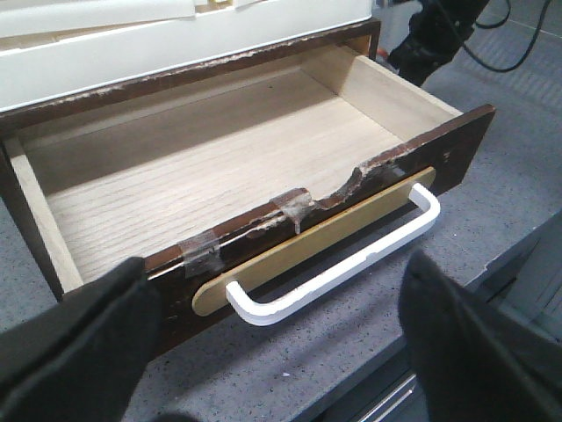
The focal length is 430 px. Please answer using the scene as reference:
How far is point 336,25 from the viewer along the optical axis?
1.253ft

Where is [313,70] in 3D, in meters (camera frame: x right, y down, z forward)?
(0.035, -0.135, 0.484)

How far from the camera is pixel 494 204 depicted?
516 millimetres

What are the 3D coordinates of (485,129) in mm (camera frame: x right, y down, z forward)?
(157, -48, 334)

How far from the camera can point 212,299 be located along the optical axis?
24.5 centimetres

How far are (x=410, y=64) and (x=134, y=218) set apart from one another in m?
0.411

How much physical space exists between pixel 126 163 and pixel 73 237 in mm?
84

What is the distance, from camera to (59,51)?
0.267 metres

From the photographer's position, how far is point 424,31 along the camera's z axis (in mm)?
540

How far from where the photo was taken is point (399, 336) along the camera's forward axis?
390 mm

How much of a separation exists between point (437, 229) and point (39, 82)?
405 millimetres

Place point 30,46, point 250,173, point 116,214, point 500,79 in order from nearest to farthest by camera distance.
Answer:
point 30,46 < point 116,214 < point 250,173 < point 500,79

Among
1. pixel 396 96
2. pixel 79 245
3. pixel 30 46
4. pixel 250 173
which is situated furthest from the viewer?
pixel 396 96

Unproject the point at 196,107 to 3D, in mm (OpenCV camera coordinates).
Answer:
(-87, -85, 437)

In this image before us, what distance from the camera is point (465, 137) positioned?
323mm

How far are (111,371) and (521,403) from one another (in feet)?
0.243

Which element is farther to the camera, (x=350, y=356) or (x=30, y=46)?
(x=350, y=356)

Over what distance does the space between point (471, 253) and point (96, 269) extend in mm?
367

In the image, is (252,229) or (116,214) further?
(116,214)

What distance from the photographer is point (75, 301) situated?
3.25 inches

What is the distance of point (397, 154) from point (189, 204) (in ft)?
0.533

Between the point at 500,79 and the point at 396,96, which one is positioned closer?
the point at 396,96

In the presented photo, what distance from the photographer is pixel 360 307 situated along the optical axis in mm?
411
